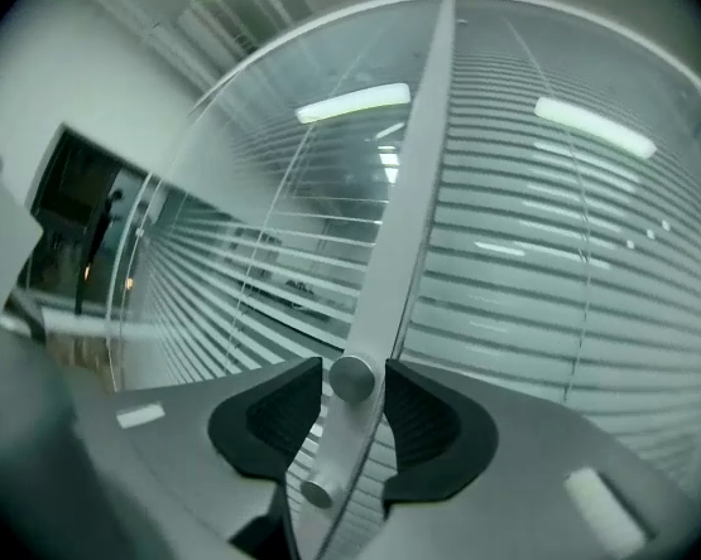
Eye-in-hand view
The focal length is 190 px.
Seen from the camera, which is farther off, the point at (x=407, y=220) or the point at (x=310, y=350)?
the point at (x=310, y=350)

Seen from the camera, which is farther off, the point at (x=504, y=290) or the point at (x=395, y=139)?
the point at (x=395, y=139)

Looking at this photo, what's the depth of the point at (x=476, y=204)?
approx. 131 mm

